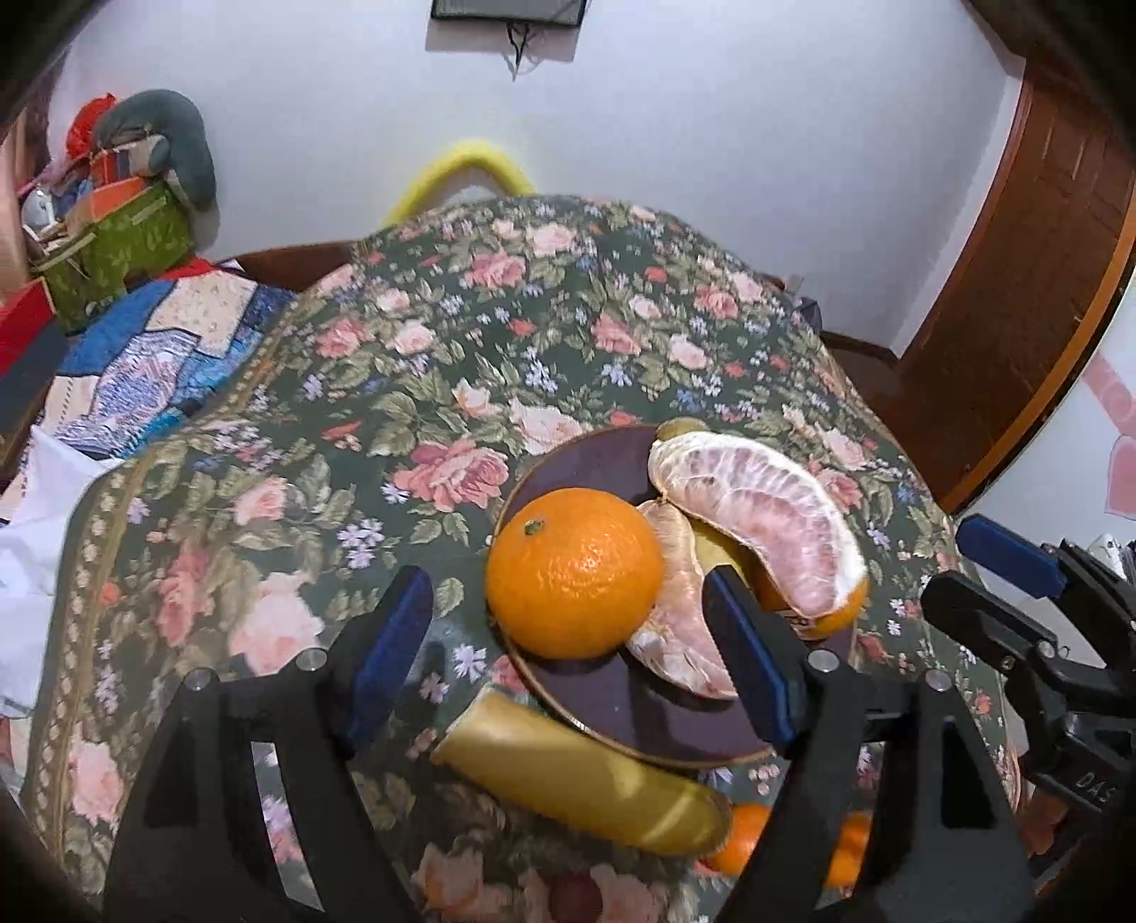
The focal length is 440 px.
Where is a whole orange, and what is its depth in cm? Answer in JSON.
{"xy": [574, 571], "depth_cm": 13.6}
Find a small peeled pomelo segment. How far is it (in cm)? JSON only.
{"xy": [755, 495], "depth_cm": 18.0}
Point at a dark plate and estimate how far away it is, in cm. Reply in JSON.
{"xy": [609, 696], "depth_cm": 16.0}
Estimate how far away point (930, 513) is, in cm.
28.7
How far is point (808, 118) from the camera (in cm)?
96.6
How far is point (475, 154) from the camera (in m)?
1.015
